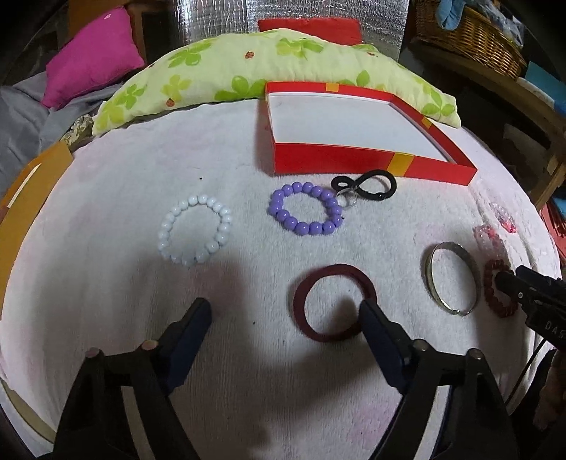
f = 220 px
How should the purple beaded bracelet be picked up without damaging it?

Pinch it gently by a few beads and lift it slowly, without stretching or tugging the loop.

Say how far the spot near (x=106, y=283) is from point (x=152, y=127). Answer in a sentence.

I get 295mm.

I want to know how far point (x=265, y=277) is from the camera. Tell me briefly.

136mm, roughly.

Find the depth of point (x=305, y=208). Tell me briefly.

170mm or so.

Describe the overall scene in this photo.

Several bracelets and loops, some beaded and some plain, are spread out on a pale surface, with a shallow rectangular tray behind them. A leaf-patterned cushion or cloth lies along the back, with a bright pink cushion to the left and a woven basket to the right. Black gripper parts reach in from the bottom edge.

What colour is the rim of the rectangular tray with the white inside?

Red with yellow patches

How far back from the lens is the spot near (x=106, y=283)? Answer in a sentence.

I'd estimate 127mm.

